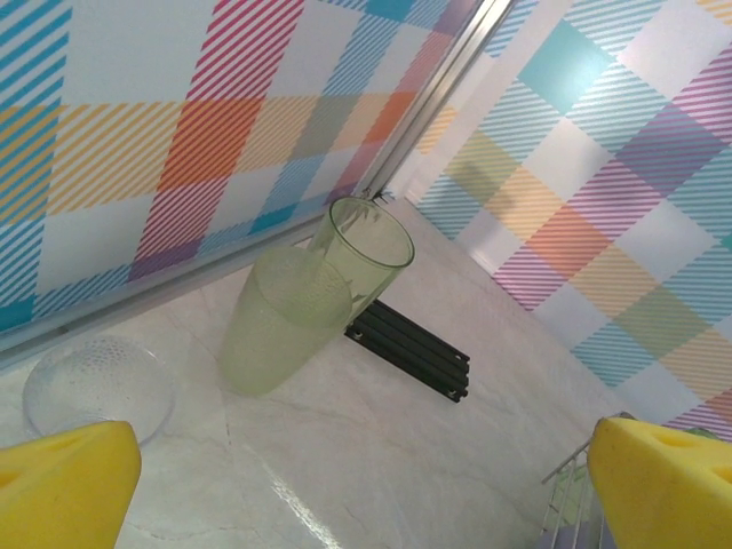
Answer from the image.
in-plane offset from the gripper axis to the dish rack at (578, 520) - right by 175 millimeters; down by 261 millimeters
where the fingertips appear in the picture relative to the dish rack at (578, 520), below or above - above
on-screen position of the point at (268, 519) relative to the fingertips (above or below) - below
